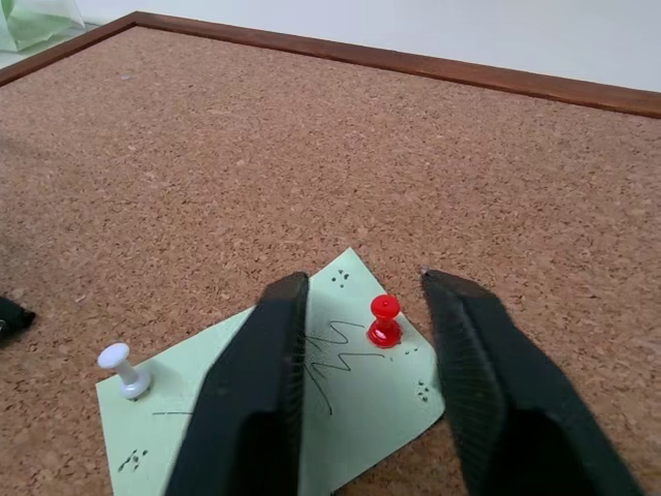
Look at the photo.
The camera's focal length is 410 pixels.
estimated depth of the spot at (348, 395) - 94 mm.
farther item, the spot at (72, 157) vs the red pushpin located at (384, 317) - The spot at (72, 157).
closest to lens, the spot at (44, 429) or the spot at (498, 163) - The spot at (44, 429).
